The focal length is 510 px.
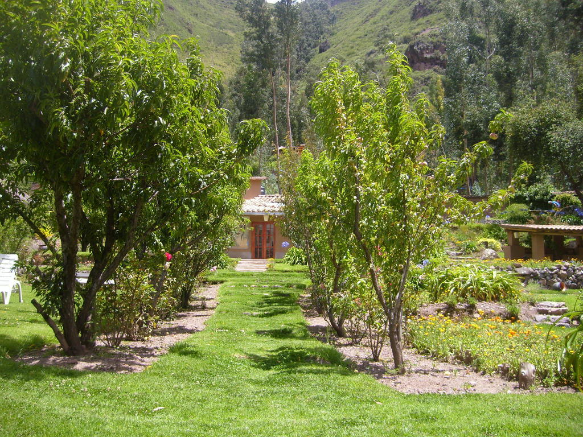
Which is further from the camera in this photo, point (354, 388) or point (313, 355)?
point (313, 355)

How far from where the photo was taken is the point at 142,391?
516cm

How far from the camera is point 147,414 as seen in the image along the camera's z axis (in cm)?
451

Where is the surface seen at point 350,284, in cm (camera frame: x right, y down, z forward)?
(81, 91, 700)

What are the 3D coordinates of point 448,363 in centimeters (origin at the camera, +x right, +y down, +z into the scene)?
(225, 207, 729)

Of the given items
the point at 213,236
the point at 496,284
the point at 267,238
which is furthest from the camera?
the point at 267,238

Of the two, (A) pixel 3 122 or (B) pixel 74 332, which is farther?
(B) pixel 74 332

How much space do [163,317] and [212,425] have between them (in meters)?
6.06

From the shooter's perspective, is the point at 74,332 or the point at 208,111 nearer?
the point at 74,332

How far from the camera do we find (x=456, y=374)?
259 inches

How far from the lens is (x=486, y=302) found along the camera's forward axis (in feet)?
37.5

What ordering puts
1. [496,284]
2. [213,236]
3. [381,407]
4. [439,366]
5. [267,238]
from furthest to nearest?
1. [267,238]
2. [496,284]
3. [213,236]
4. [439,366]
5. [381,407]

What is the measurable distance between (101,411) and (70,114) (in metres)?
2.96

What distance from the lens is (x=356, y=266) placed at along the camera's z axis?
7691 millimetres

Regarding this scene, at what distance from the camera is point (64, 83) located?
5.35 metres

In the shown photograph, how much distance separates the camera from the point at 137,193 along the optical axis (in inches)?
253

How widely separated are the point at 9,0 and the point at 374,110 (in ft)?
14.8

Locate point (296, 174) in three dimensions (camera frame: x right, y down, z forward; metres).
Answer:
(0.14, -1.11, 12.86)

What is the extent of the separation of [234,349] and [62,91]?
14.1 feet

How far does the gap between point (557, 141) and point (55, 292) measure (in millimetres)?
25576

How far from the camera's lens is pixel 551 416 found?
15.1 feet

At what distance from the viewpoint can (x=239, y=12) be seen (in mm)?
41656

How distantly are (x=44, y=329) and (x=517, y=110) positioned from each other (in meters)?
29.9
